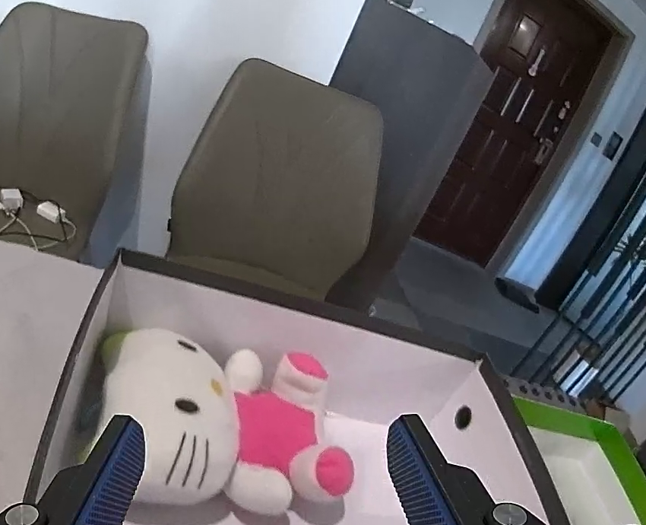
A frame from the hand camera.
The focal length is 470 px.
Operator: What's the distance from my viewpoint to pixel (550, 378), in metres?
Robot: 2.319 metres.
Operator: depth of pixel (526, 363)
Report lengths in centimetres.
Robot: 233.0 centimetres.
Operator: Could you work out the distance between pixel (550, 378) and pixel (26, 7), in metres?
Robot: 2.748 metres.
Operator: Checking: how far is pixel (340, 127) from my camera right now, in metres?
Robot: 1.073 metres.
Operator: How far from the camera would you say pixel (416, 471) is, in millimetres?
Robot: 91 millimetres.
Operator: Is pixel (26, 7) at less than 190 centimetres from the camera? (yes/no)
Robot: Yes.
